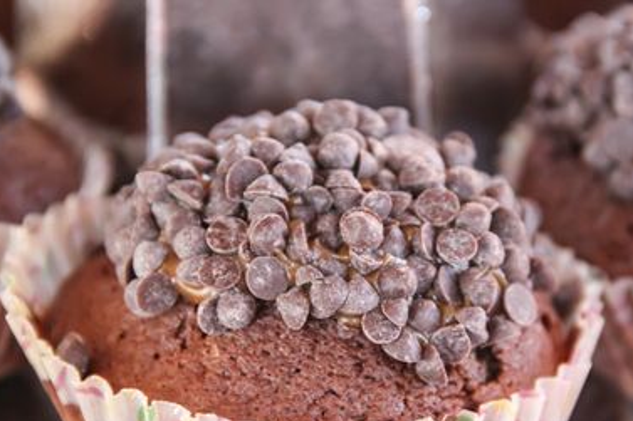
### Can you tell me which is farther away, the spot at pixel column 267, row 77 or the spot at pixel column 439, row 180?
spot at pixel column 267, row 77

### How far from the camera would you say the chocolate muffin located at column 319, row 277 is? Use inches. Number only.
8.0

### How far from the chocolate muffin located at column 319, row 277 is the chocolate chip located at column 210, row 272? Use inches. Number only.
0.5

